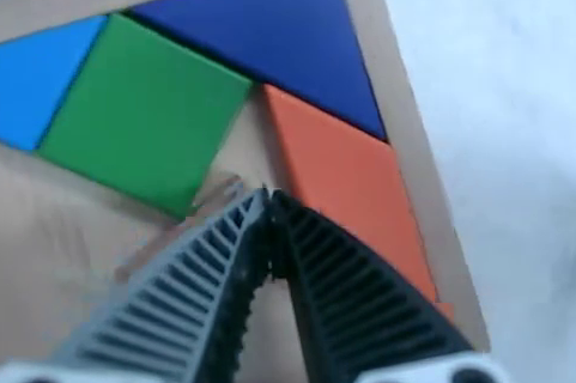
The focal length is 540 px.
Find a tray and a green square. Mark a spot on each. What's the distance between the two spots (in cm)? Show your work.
Tray: pixel (383, 62), depth ≈ 13.5 cm
Green square: pixel (145, 111), depth ≈ 12.3 cm
Offset in the image plane ≈ 5.7 cm
Depth offset = 13.5 − 12.3 = 1.2 cm
Straight-line distance = √(offset in the image plane² + depth offset²) = √(5.7² + 1.2²) = 5.8 cm
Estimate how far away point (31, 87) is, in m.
0.119
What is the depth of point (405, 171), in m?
0.137
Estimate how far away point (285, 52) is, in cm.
12.9
